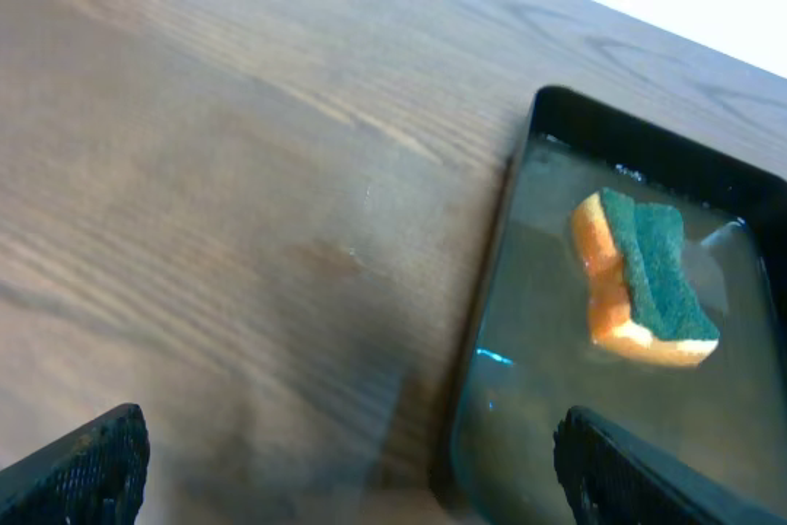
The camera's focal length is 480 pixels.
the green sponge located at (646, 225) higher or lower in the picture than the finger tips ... Higher.
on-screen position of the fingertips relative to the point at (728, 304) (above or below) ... Below.
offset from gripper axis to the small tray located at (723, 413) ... Right 7.3 in and down 3.8 in.
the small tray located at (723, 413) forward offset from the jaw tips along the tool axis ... 4.2 in.
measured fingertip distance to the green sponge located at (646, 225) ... 9.3 in.
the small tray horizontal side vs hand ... Right.
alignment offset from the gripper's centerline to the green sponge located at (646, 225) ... Right 6.3 in and down 0.9 in.
